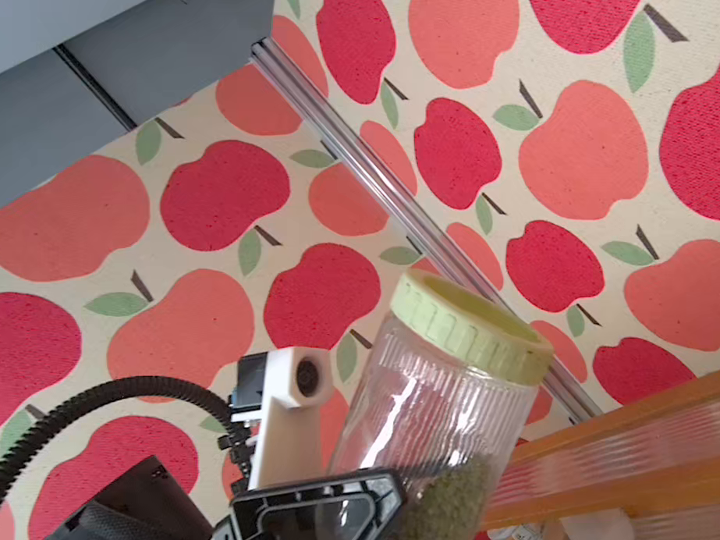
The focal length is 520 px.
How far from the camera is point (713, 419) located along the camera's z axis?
31.6cm

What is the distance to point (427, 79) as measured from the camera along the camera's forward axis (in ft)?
2.269

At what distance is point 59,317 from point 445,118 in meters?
0.554

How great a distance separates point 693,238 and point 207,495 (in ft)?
2.183

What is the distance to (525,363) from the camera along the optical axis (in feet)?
0.644

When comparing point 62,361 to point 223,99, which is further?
point 223,99

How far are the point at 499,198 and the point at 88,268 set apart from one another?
0.558m

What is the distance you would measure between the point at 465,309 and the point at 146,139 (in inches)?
29.72

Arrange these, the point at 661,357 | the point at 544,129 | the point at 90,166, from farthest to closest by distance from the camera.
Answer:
the point at 90,166 → the point at 661,357 → the point at 544,129

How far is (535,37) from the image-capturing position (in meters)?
0.526

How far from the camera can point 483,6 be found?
0.559m

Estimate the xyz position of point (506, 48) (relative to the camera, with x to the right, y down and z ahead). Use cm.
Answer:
(16.5, -22.6, 56.4)

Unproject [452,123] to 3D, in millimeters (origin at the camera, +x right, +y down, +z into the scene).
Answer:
(131, -183, 701)

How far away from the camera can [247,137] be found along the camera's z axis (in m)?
0.889

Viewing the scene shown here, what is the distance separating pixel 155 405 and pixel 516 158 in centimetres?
55.7

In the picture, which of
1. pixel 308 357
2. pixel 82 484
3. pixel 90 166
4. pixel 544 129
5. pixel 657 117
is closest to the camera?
pixel 308 357

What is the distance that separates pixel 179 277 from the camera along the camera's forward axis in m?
0.803

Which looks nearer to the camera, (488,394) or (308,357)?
(488,394)

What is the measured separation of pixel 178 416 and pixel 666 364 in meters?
0.655

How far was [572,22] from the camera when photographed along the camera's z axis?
0.483 metres

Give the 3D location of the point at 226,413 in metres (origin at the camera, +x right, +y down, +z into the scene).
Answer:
(-0.072, 0.077, 0.319)

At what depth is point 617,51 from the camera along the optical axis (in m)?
0.460
